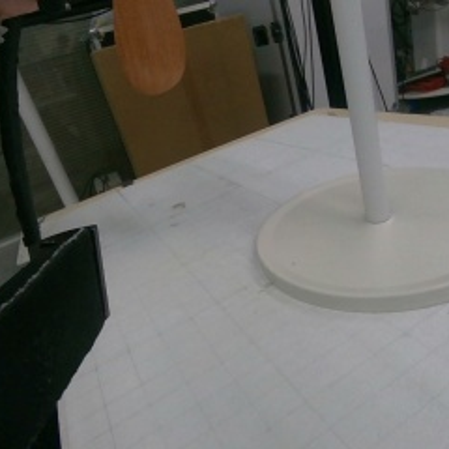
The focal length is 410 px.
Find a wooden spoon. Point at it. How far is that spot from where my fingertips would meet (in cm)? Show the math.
Where the fingertips would meet: pixel (283, 255), depth: about 11.2 cm
Wooden spoon: pixel (148, 32), depth: about 32.2 cm
Ahead = object depth - fingertip depth = 32.2 - 11.2 = 21.0 cm
Right of the fingertips: about -9.0 cm
Down from the fingertips: about -16.2 cm
Distance = sqrt(ahead^2 + right^2 + down^2) = sqrt(21.0^2 + (-9.0)^2 + (-16.2)^2) = 28.0 cm
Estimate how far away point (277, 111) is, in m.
2.665
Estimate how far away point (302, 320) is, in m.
0.265
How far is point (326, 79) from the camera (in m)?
1.543
